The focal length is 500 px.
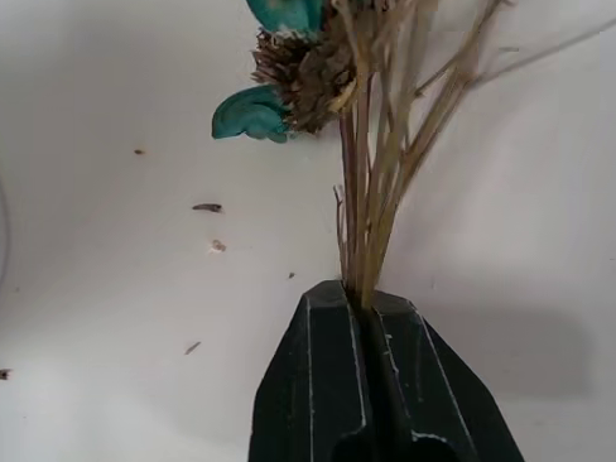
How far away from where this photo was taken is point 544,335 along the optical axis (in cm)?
10.3

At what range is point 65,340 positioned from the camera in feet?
0.409

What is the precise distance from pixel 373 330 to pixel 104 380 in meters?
0.078

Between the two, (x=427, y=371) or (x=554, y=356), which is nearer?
(x=427, y=371)

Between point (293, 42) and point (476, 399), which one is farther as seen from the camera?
point (293, 42)

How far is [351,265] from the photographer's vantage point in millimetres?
90

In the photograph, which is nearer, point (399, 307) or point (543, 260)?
point (399, 307)

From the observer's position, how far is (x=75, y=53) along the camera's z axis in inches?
5.31

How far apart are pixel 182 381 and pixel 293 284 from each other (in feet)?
0.117

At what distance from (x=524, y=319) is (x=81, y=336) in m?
0.105

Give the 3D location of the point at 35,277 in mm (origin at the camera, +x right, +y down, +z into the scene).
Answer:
(-71, 12, 129)

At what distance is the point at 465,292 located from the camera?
0.105 meters

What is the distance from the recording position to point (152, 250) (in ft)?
0.403

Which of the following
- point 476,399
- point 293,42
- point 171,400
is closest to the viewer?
point 476,399

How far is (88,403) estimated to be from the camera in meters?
0.121

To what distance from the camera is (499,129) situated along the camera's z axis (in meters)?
0.107

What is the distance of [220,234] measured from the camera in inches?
4.74

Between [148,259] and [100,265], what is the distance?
13mm

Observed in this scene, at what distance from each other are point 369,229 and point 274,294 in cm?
3.6

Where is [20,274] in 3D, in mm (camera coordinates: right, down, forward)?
(-75, 11, 130)

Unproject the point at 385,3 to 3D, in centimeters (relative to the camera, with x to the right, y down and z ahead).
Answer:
(1.5, -4.3, 9.5)

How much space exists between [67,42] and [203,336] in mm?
88

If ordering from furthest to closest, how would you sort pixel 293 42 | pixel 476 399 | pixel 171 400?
1. pixel 171 400
2. pixel 293 42
3. pixel 476 399
